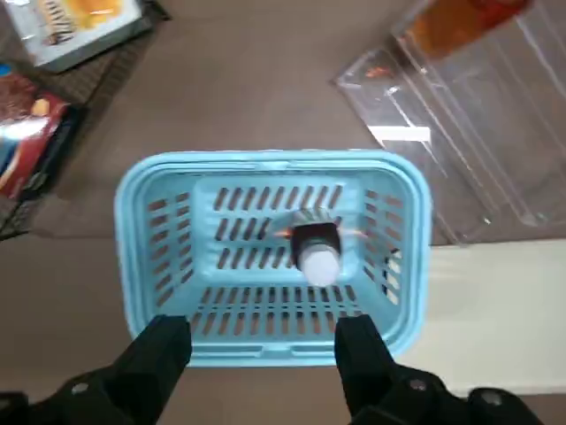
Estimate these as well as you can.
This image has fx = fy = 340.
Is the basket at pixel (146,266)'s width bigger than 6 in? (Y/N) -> Y
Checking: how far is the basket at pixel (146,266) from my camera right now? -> ~37.8 cm
